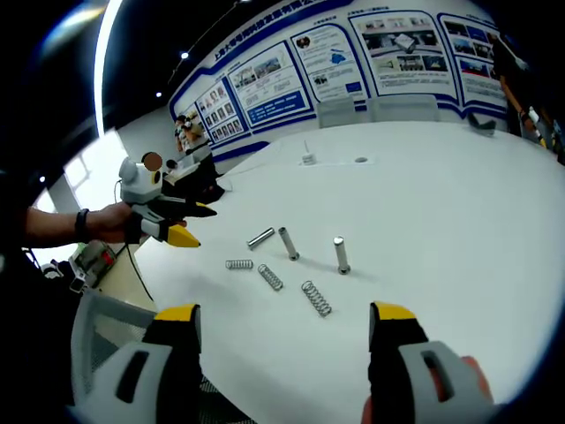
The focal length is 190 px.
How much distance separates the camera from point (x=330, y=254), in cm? 26.6
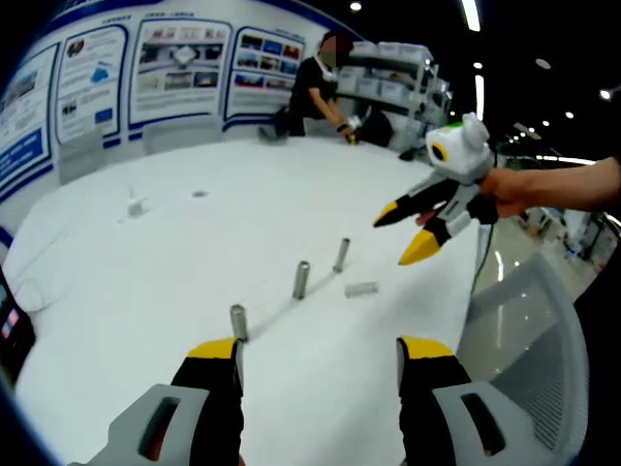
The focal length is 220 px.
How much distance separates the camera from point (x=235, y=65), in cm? 166.5
